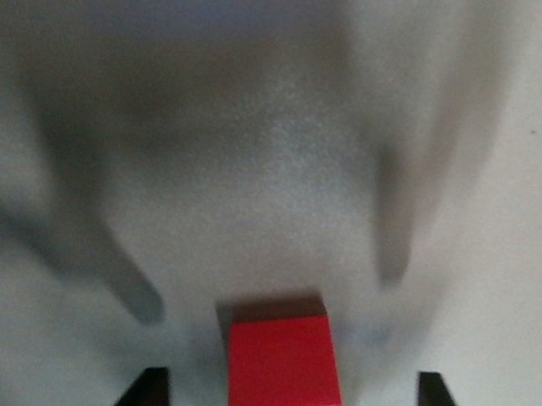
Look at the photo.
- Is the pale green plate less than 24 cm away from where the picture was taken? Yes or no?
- This image doesn't seem to have a pale green plate in it.
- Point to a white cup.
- I can't tell, because I don't see any white cup.
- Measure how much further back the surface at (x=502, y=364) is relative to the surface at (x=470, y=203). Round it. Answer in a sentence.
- The surface at (x=502, y=364) sits deeper in the scene than the surface at (x=470, y=203), by 6 cm.
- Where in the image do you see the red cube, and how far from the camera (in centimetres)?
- (x=280, y=384), 14 cm
